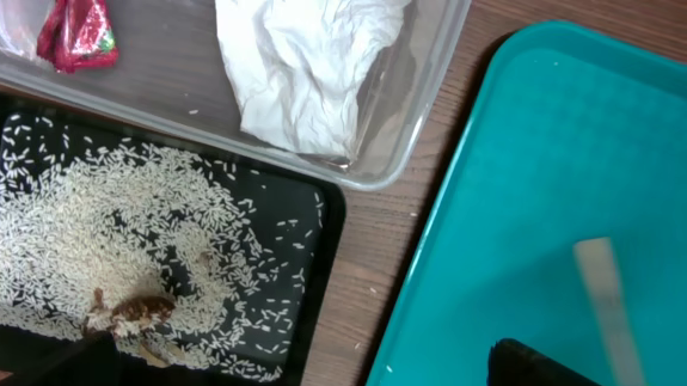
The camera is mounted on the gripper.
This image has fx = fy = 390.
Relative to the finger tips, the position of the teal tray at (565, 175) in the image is higher.
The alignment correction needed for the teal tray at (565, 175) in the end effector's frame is 20.4 cm to the right and 3.2 cm down.
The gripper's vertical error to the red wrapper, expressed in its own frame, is 6.3 cm up.
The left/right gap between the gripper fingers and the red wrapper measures 15.4 cm to the left.
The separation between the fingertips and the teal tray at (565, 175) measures 29.8 cm.
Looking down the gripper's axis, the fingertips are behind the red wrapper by 21.5 cm.
